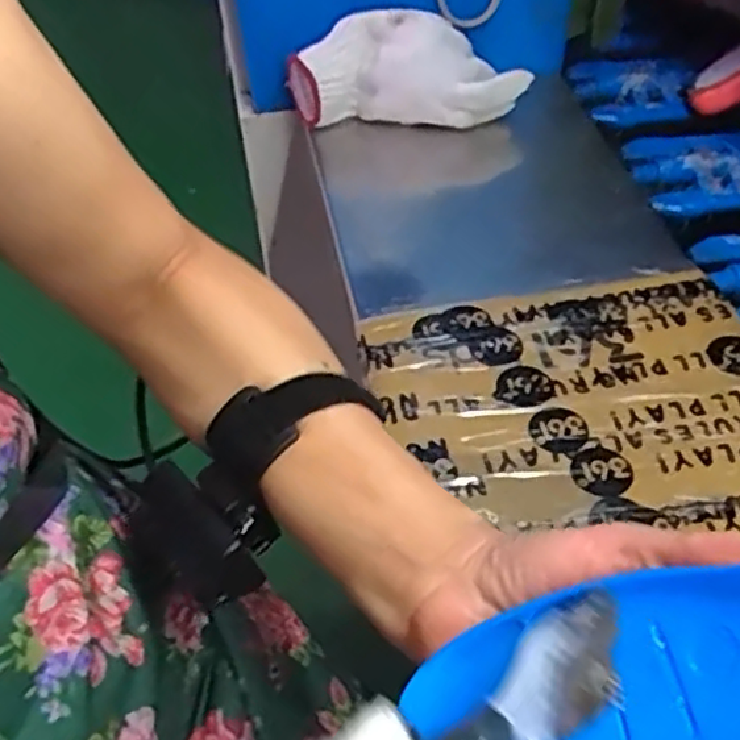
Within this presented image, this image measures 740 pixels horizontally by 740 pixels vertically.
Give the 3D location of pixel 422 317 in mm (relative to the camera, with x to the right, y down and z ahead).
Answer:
(34, -33, 543)

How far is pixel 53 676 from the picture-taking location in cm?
33.1

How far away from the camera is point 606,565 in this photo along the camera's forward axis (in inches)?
10.45

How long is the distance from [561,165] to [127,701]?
505 millimetres

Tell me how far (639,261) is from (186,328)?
13.49 inches

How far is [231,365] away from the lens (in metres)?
0.366

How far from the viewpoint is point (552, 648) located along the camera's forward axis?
236 millimetres

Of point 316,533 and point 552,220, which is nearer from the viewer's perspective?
point 316,533

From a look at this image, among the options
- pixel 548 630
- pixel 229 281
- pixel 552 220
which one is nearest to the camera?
pixel 548 630

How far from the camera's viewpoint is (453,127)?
2.261 ft

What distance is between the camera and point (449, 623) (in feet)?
0.939

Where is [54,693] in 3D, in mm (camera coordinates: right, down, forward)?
(-124, 128, 329)

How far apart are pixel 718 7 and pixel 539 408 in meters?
0.573

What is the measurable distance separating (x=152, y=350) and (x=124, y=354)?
3.0 cm

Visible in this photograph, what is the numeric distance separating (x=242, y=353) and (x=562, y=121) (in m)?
0.446

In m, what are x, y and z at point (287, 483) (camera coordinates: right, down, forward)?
(-0.033, 0.047, 0.342)

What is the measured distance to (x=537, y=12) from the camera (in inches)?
27.98

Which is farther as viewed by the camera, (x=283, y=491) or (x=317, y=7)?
(x=317, y=7)

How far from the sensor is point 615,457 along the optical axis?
1.515 ft

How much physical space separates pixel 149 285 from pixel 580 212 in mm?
363

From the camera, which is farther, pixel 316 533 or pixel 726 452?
pixel 726 452

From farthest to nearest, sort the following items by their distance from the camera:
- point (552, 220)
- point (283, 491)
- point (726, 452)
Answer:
point (552, 220), point (726, 452), point (283, 491)

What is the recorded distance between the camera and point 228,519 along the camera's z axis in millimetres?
357
